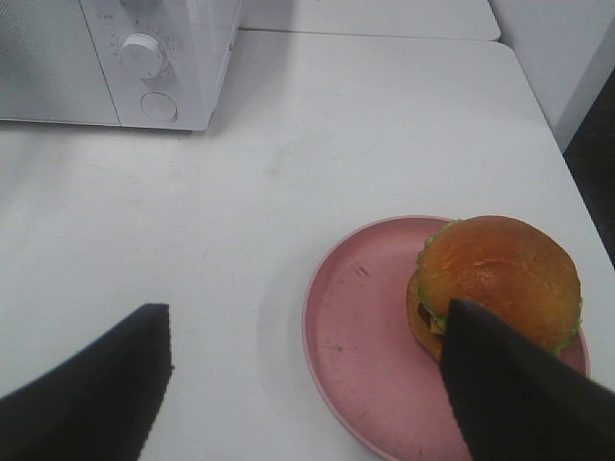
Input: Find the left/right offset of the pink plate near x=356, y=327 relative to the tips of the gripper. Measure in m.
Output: right by 0.043
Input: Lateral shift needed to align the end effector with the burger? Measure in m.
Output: right by 0.112
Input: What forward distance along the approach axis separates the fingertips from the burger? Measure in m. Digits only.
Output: 0.145
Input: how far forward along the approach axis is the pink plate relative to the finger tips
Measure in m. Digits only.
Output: 0.216
